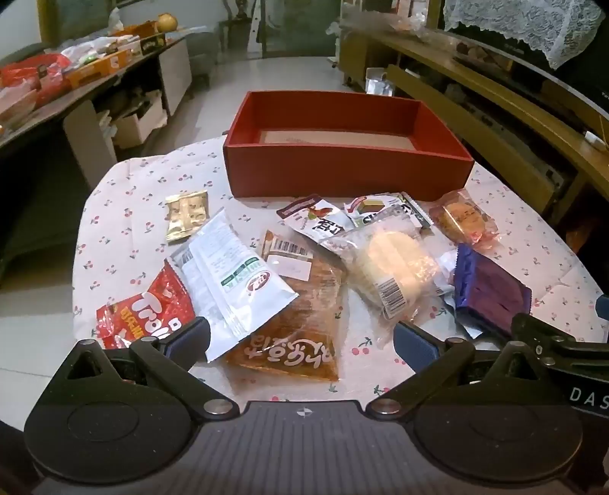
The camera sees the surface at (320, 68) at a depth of 1778mm.
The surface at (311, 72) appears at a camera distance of 1694mm.
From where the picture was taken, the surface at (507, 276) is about 226mm away.
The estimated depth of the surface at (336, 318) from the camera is 230mm.
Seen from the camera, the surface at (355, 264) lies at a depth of 221mm.
